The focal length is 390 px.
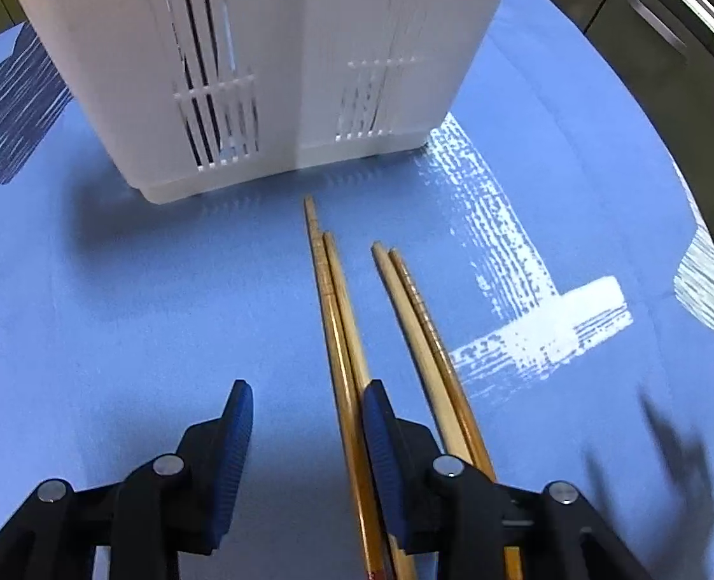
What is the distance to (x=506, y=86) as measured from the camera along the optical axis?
203 millimetres

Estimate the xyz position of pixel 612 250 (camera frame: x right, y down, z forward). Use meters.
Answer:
(0.138, -0.021, 0.177)

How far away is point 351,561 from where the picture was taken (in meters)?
0.12

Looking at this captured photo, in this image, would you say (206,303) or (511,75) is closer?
(206,303)

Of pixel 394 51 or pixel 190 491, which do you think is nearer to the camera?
pixel 190 491

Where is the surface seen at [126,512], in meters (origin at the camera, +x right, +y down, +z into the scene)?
(-0.041, 0.042, 0.055)

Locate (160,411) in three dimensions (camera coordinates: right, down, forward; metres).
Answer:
(-0.068, 0.043, 0.121)

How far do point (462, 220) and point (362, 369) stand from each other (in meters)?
0.08

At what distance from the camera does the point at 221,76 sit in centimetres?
9.5

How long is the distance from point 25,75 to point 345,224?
246mm

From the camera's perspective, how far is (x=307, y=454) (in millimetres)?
125

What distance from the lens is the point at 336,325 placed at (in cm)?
13.9

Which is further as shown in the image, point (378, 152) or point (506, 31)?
point (506, 31)

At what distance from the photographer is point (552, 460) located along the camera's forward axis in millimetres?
137

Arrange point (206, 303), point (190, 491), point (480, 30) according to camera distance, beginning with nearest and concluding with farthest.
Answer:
point (190, 491)
point (480, 30)
point (206, 303)

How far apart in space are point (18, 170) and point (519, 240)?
9.96 inches

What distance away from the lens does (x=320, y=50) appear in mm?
98

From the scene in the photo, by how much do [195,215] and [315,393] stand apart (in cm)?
8.4

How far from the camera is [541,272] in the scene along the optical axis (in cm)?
16.3

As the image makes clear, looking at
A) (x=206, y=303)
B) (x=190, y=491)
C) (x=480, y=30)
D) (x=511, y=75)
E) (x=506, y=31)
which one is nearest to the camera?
(x=190, y=491)

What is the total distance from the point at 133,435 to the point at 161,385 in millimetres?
22

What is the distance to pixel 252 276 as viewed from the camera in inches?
5.60

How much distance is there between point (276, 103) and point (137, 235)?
0.08 metres
